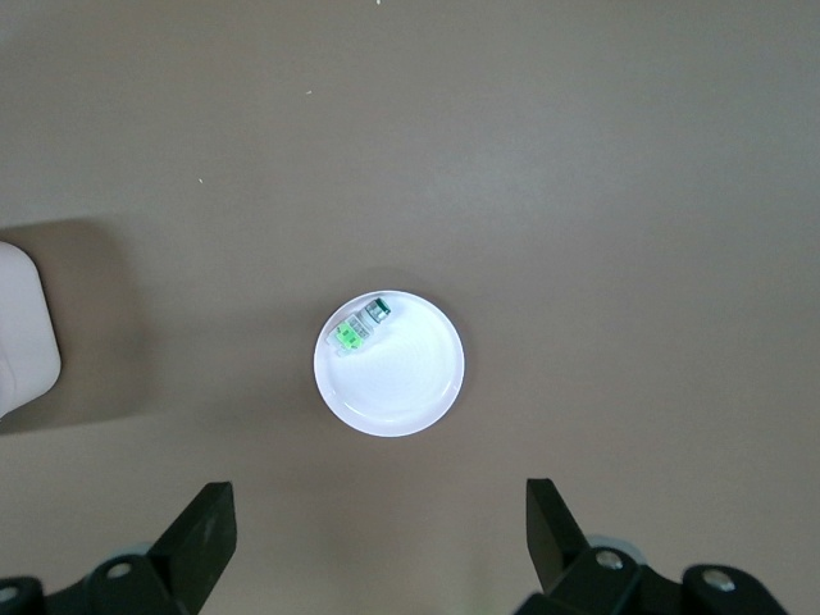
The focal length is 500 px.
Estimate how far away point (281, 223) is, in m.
0.603
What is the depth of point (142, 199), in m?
0.600
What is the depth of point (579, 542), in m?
0.114
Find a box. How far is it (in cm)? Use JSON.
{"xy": [21, 333], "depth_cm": 55.5}
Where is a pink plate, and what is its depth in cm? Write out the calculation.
Location: (410, 386)
Edge pixels: (336, 311), (442, 417)
Span in pixels = √((442 − 336)² + (417 − 311)²) = 150 px
Physical span ≈ 18.6 cm
Distance = focal length × physical span / span in pixels = 500 × 18.6 / 150 = 62.0 cm
